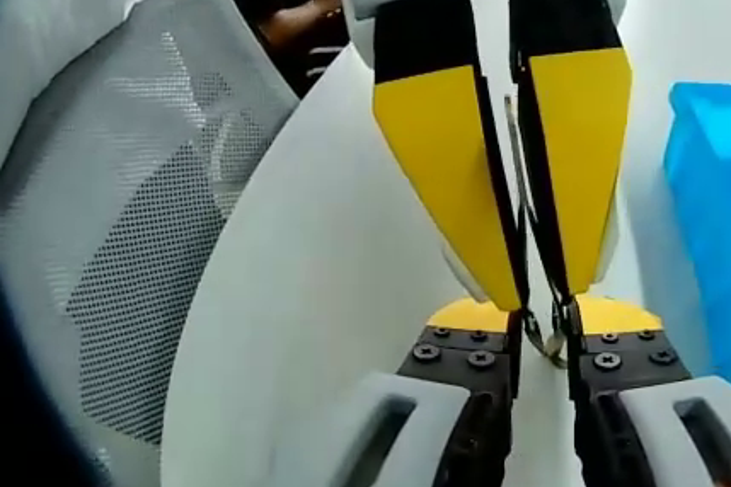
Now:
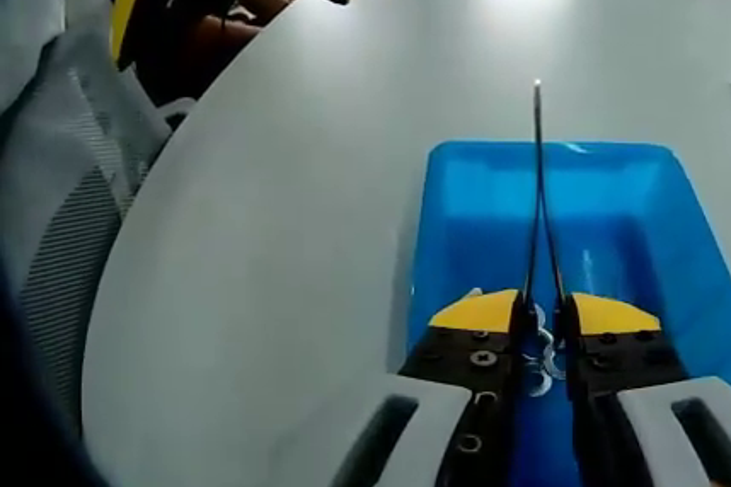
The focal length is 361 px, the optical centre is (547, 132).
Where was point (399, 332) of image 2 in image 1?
[645, 254]
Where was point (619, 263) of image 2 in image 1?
out of view
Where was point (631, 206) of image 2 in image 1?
out of view
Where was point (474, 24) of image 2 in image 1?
hidden
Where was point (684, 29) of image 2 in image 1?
out of view
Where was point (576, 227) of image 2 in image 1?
out of view
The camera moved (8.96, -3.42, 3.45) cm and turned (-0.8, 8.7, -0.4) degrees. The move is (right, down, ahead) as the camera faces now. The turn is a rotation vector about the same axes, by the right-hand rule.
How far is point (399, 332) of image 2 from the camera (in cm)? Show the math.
In image 1: (645, 254)
Lens distortion: too large to triangulate
Depth by eye: about 13.7 cm
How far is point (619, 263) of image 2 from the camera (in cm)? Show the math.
In image 1: out of view, so can't triangulate
Depth by eye: about 18.1 cm
